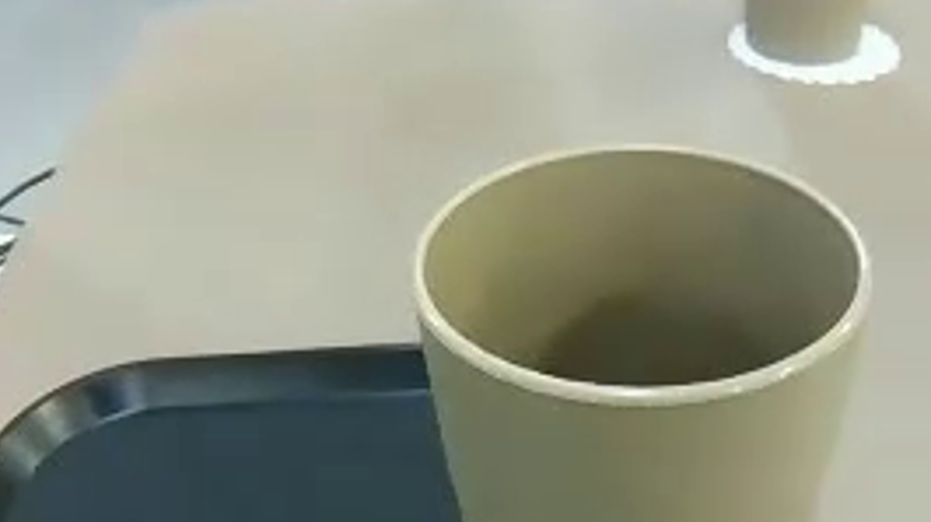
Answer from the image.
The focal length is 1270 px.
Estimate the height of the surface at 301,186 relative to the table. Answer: 0 millimeters
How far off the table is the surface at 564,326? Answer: 121 millimeters
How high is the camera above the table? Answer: 288 millimeters
